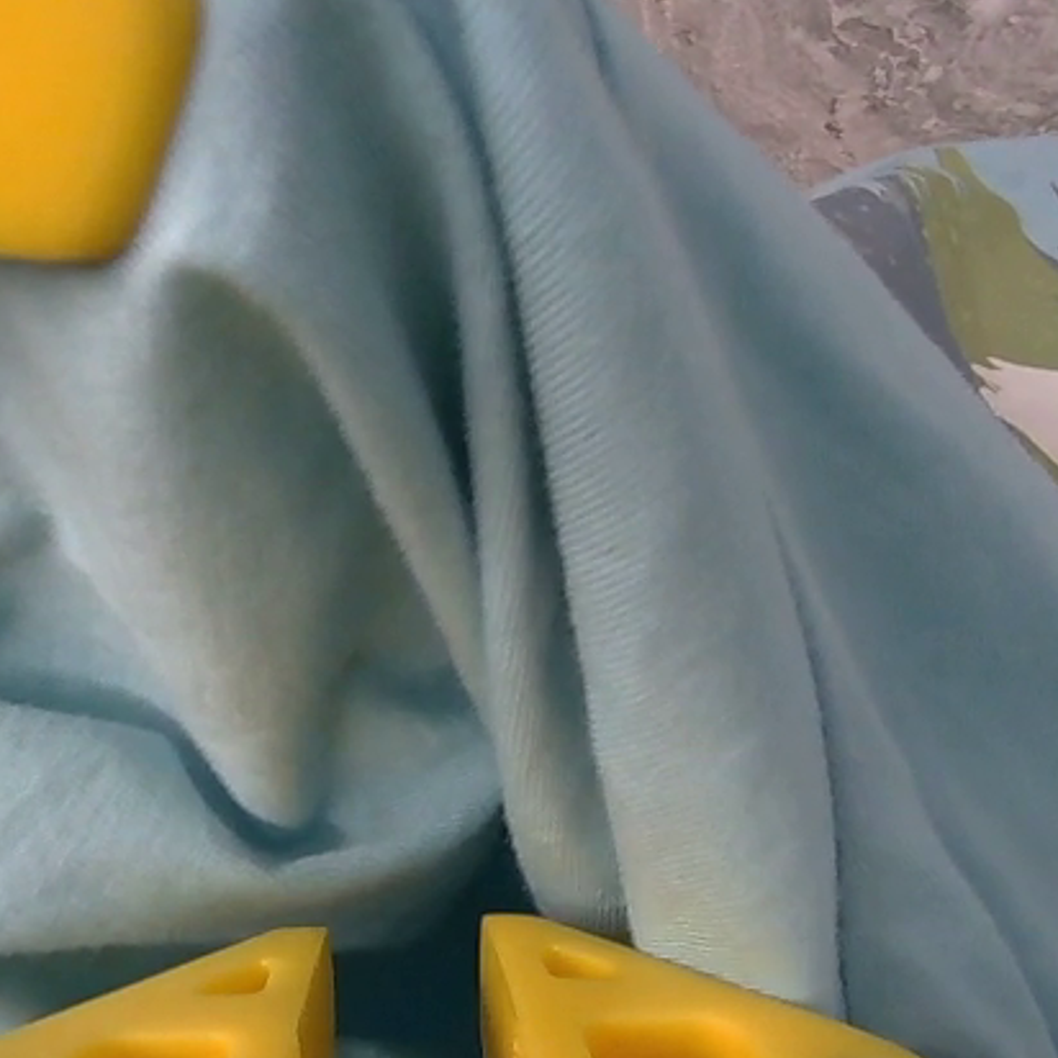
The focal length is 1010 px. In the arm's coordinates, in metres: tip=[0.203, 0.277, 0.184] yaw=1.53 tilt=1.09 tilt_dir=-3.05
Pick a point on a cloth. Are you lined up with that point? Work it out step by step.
Cloth: pixel (489, 522)
Where the gripper would land if it went straight down: (413, 977)
Offset right in the picture ≈ 0.016 m
Offset up in the picture ≈ 0.023 m
Picture right, in the arm's axes = (cos(yaw), sin(yaw)) = (cos(1.53), sin(1.53)) = (0.041, 0.999)
Picture up, in the arm's axes = (-sin(yaw), cos(yaw)) = (-0.999, 0.041)
Move = offset right * picture right + offset up * picture up = 0.016 * (0.041, 0.999) + 0.023 * (-0.999, 0.041) = (-0.022, 0.017) m
Goal = tip + move = (0.203, 0.277) + (-0.022, 0.017) = (0.181, 0.294) m
Length of the move = sqrt((-0.022)^2 + 0.017^2) = 0.028 m
Lined up (within 0.02 m)? 0.028 >= 0.02, so no
